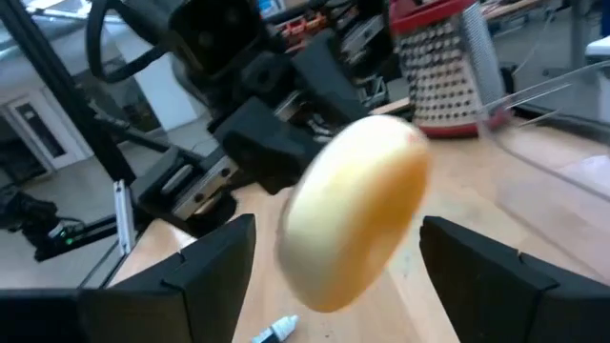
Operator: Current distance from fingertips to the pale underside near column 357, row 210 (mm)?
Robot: 19 millimeters
